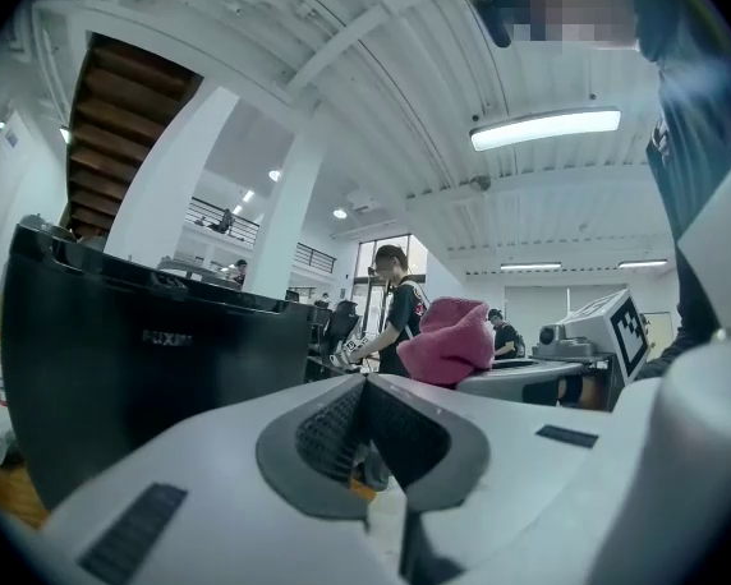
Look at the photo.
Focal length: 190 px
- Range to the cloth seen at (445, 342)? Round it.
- approx. 13 cm
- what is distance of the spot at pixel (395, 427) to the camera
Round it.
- approx. 8 cm
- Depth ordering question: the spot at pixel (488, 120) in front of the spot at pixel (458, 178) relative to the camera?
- yes
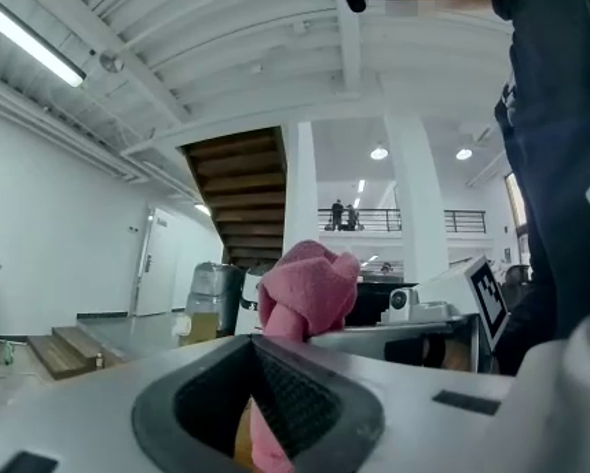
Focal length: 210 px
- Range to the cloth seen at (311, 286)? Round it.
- approx. 12 cm
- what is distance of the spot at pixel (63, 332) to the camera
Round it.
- approx. 143 cm
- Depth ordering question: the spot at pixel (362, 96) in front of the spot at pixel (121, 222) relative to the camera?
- yes
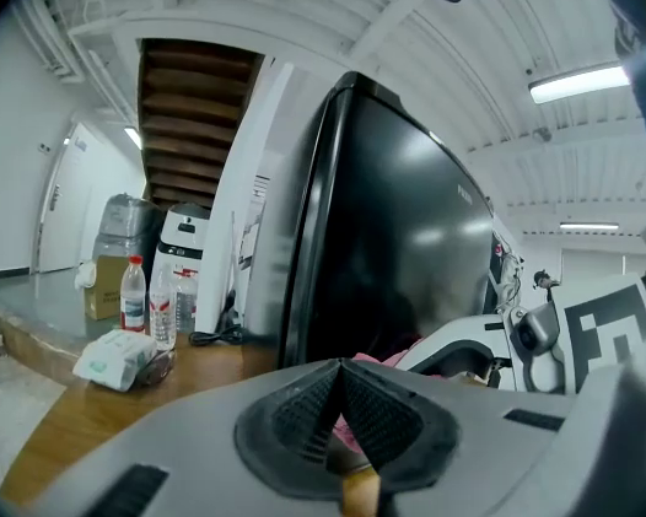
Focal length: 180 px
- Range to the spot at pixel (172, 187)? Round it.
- approx. 225 cm
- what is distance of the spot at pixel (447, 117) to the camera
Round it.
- approx. 159 cm
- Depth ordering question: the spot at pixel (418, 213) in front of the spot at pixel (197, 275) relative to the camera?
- yes
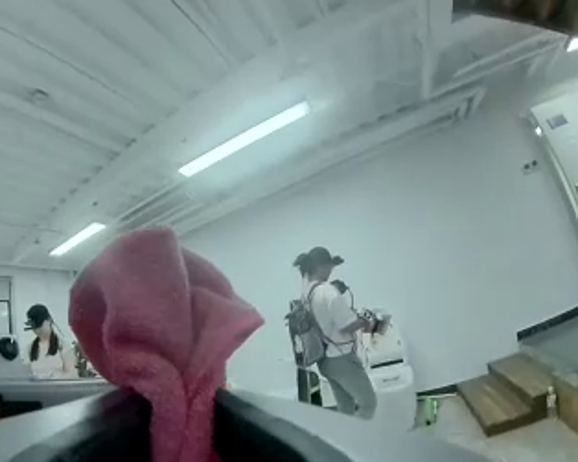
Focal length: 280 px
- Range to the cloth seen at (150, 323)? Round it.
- approx. 8 cm
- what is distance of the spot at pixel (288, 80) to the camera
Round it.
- approx. 231 cm
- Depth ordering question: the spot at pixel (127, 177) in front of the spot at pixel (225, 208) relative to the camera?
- yes
